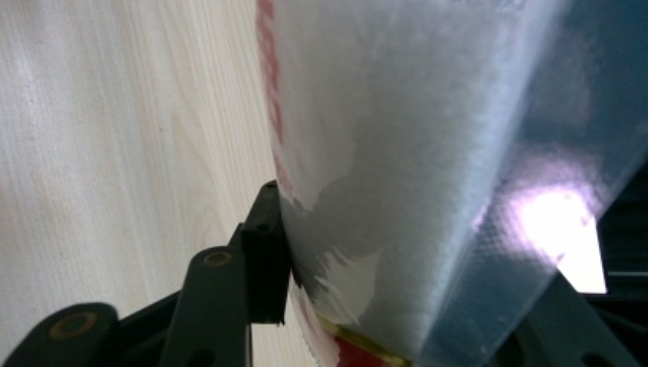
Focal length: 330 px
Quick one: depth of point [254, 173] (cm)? approximately 33.2 cm
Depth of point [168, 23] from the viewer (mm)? approximately 262 mm
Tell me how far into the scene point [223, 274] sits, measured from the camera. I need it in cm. approximately 6.8 cm
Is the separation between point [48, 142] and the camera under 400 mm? yes
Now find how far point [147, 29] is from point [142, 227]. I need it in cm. approximately 14.5 cm
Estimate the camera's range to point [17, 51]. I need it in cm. approximately 17.3 cm
